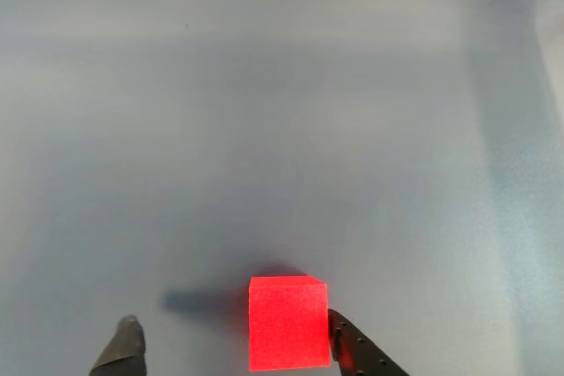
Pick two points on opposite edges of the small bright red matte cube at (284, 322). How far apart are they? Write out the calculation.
Real size ≈ 3.4 cm
Edges: (249, 324), (326, 321)
Size in the image = sqrt((326 - 249)^2 + (324 - 321)^2) = 77 px
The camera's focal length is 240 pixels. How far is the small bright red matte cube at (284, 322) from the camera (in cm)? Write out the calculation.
Depth = focal length * real size / size in the image = 240 * 3.4 / 77 = 10.6 cm
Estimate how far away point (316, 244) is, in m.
0.139
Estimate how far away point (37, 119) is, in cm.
13.8
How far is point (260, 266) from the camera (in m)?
0.136
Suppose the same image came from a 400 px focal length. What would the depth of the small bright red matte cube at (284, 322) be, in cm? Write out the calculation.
Depth = focal length * real size / size in the image = 400 * 3.4 / 77 = 17.7 cm
